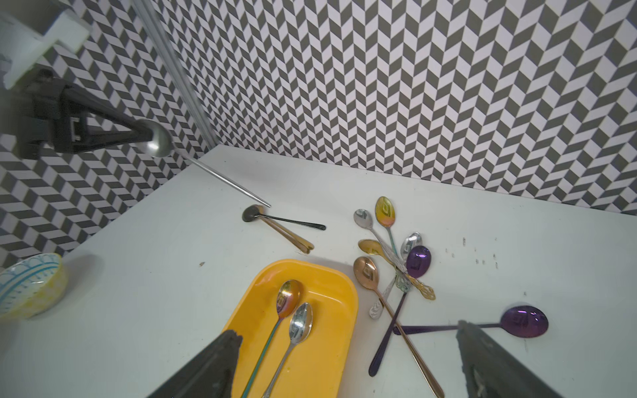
**Question:** Suppose a tracker confused the two and placed the round-bowled silver spoon @ (x=302, y=318) at the purple spoon @ (x=523, y=321)'s location. In the image, is its error toward the left or right?
(1) left
(2) right
**Answer:** (2) right

**Question:** Starting at the purple spoon @ (x=523, y=321) in the picture, which horizontal direction leads toward the iridescent spoon @ (x=288, y=296), right or left?
(1) right
(2) left
**Answer:** (2) left

**Question:** Select false or true: in the wrist camera view, the gripper is to the left of the iridescent spoon @ (x=288, y=296).
(1) true
(2) false
**Answer:** (2) false

**Question:** Relative to the gripper, which way, right or left in the camera view, is the round-bowled silver spoon @ (x=302, y=318)'s sideways misalignment?
(1) left
(2) right
**Answer:** (1) left

